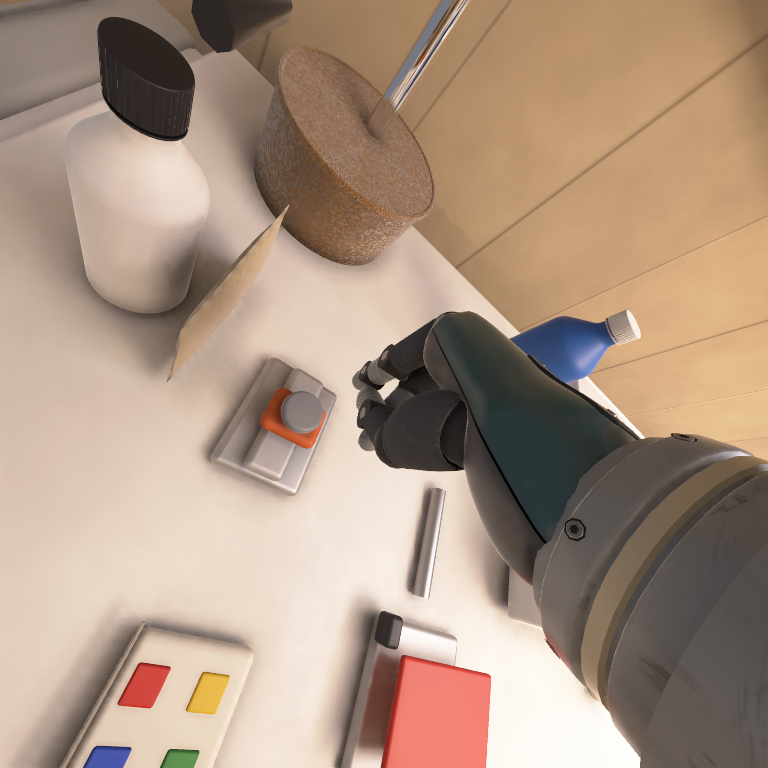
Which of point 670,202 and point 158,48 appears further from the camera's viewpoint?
point 670,202

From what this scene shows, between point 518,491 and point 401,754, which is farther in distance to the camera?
point 401,754

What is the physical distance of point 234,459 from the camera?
1.044 feet

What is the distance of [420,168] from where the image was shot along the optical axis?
512 mm

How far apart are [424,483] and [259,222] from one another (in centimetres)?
45.3

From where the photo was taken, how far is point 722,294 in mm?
743

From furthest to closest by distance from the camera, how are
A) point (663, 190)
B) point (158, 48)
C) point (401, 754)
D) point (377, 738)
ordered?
point (663, 190) > point (377, 738) > point (401, 754) > point (158, 48)

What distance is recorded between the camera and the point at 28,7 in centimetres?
36.0

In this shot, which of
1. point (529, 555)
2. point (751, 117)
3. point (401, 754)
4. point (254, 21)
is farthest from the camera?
point (751, 117)

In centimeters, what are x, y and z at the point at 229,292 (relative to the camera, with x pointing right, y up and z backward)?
(-13.1, 7.8, -26.6)

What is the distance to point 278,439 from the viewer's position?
335 millimetres

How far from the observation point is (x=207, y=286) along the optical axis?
1.219 feet

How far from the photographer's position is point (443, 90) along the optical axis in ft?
1.908

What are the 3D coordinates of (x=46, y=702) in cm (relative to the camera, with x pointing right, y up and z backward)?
(-23.3, -22.0, -21.6)

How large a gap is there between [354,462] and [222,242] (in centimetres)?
33.2

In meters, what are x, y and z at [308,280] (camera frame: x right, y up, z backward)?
(-0.112, 0.154, -0.465)

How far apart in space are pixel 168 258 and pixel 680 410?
1.478 m

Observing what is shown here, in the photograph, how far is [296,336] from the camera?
1.391 ft

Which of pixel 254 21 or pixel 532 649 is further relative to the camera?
pixel 532 649

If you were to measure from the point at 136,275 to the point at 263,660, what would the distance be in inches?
14.46

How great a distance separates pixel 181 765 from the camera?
0.230 m

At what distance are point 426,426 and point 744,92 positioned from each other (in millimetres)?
824

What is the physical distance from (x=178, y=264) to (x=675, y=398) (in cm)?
140.0
